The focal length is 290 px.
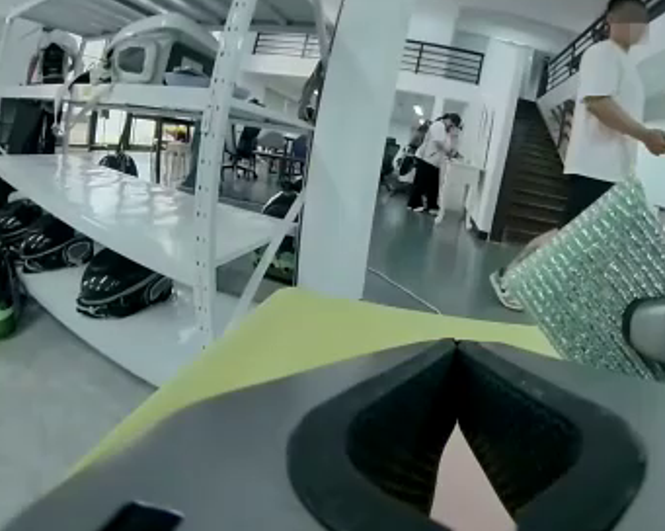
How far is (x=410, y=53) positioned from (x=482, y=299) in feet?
17.239

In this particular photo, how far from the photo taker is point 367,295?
1.537 metres

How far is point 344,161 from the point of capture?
1.042 meters

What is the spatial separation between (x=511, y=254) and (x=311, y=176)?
2.170 meters

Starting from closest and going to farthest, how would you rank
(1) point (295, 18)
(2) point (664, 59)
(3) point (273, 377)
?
(3) point (273, 377) → (1) point (295, 18) → (2) point (664, 59)

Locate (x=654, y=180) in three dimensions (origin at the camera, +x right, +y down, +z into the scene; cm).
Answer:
(415.8, -95.2, 220.4)

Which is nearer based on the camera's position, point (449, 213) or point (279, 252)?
point (279, 252)

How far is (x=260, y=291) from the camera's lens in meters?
1.541

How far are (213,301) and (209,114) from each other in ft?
1.506

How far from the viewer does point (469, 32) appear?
13.777ft

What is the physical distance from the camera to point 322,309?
578mm

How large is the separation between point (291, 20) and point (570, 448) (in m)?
1.456

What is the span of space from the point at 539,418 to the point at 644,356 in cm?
8.6

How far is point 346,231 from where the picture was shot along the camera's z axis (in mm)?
1156

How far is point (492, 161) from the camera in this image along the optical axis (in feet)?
8.389

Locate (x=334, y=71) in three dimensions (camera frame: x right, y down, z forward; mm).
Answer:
(-37, -675, 931)

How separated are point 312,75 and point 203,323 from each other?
3.050ft

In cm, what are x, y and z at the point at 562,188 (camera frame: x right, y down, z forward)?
(287.9, -91.1, 285.9)

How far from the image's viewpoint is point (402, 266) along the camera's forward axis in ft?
6.624

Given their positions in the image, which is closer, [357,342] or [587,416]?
[587,416]

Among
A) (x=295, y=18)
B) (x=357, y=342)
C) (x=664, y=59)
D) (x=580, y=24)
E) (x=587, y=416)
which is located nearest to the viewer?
(x=587, y=416)

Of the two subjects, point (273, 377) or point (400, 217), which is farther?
point (400, 217)

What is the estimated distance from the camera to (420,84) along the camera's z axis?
180.99 inches
